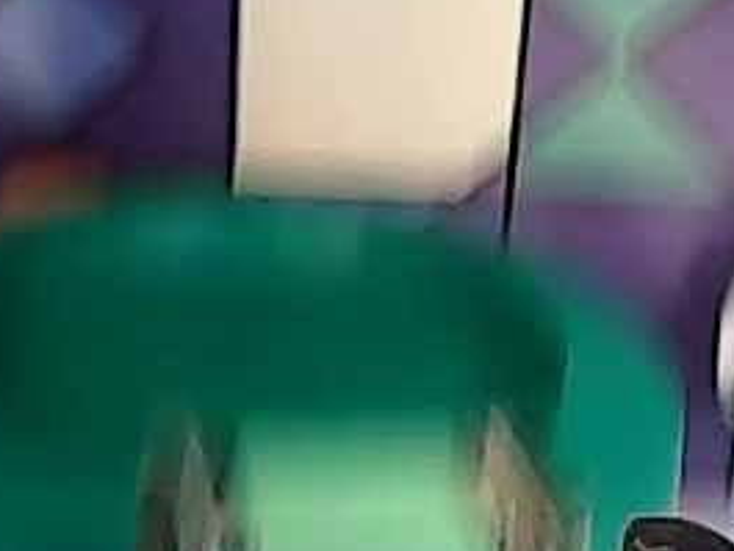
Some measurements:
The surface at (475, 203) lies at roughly 411 millimetres from the camera.
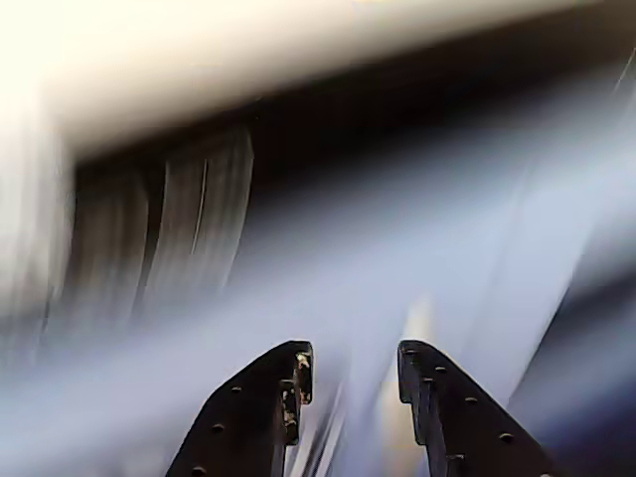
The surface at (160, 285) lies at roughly 217 millimetres from the camera.
